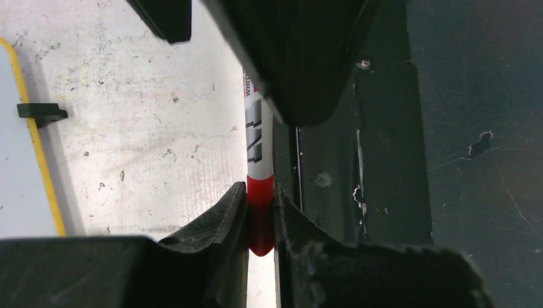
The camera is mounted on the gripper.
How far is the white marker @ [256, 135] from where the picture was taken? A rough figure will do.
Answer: 10 centimeters
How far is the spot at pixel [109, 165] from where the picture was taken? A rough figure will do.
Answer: 29 centimeters
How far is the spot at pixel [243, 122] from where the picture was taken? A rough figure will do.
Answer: 29 centimeters
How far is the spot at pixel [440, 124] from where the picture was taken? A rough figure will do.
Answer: 29 centimeters
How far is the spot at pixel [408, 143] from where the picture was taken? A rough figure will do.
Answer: 29 centimeters
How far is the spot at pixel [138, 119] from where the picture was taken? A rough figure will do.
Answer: 29 centimeters
